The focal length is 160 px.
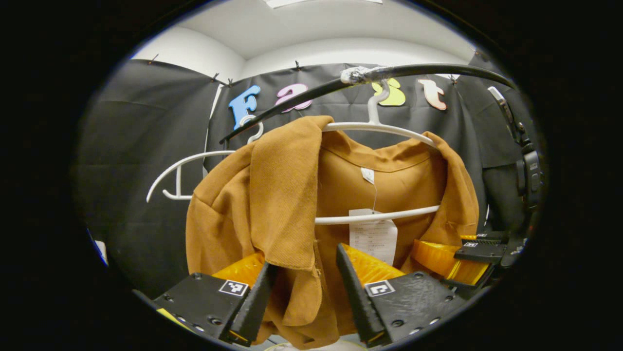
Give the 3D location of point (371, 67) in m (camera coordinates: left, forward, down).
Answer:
(-0.349, 0.681, -0.779)

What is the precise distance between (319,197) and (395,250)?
0.111 meters

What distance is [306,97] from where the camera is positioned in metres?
0.190

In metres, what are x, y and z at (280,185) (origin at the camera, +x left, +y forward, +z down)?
(0.023, 0.102, 0.005)

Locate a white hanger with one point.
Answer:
(379,127)

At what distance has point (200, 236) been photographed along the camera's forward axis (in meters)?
0.109

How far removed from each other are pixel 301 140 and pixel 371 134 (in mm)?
658

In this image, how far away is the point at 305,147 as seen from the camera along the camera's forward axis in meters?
0.111

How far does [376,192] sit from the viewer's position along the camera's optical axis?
0.490ft

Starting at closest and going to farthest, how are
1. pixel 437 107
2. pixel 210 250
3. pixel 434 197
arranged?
pixel 210 250, pixel 434 197, pixel 437 107

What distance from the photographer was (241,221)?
111 mm

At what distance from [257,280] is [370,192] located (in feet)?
0.427

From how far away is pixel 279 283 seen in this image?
0.105m

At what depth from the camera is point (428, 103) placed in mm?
594

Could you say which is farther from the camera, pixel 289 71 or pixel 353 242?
pixel 289 71

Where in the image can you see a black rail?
(428, 70)

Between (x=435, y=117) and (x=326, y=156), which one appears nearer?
(x=326, y=156)

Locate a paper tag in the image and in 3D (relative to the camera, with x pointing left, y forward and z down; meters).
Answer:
[372,234], at (-0.059, 0.145, 0.065)

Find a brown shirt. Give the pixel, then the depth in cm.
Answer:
[389, 180], 15.3 cm

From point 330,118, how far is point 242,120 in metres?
0.214

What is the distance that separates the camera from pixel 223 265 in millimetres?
107
